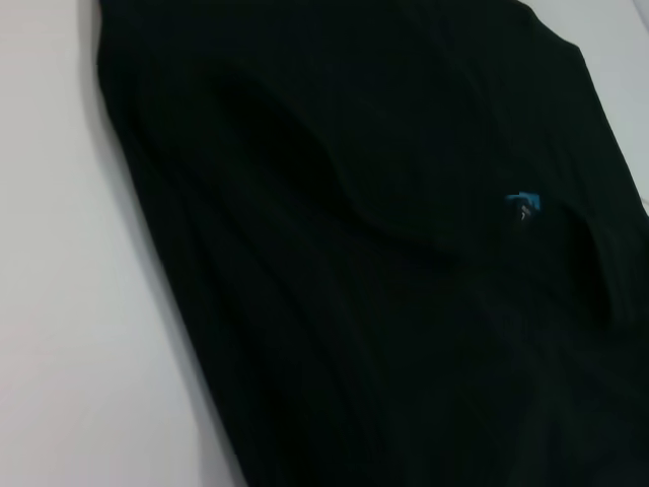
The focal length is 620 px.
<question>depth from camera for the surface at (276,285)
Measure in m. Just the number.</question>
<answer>0.228</answer>
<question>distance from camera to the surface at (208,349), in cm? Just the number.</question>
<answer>20.3</answer>
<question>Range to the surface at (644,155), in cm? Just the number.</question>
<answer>64.8</answer>
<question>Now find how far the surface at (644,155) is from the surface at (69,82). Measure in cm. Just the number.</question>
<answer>61.0</answer>
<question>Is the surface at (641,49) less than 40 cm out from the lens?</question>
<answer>No</answer>
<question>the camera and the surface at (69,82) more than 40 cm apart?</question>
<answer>No</answer>
